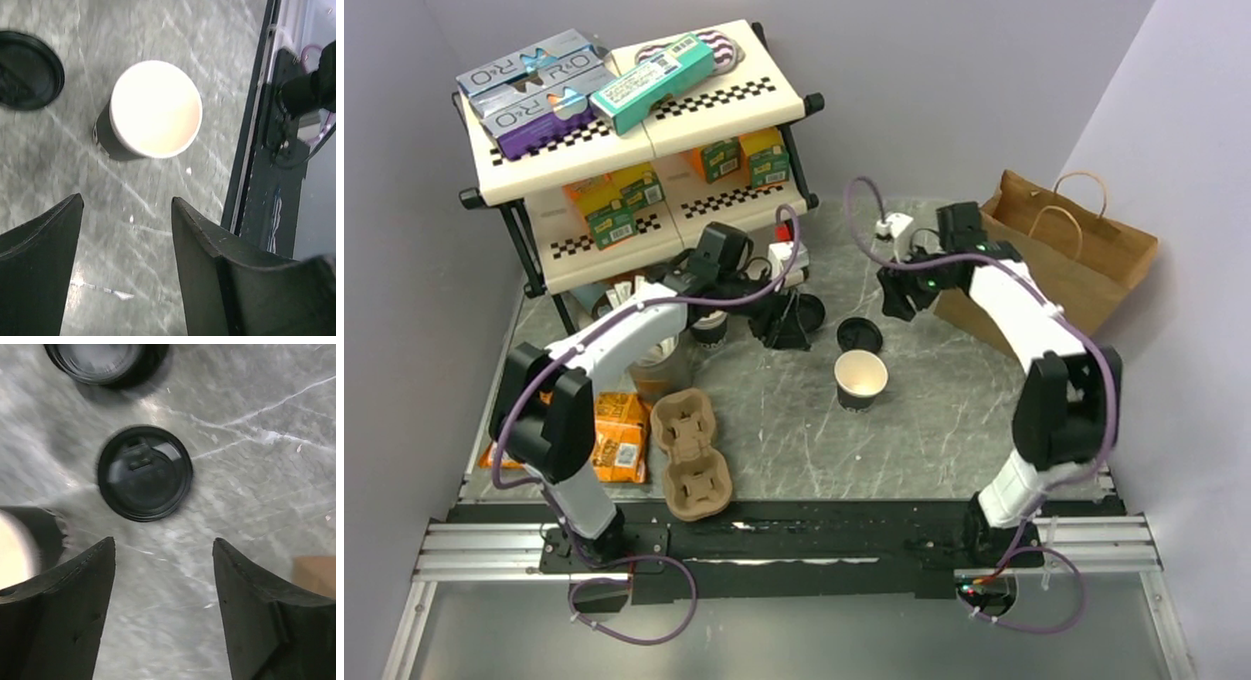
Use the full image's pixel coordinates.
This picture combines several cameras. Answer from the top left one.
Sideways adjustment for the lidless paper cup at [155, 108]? Right 2.1 centimetres.
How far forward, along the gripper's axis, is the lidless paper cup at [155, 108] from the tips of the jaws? 12.0 centimetres.
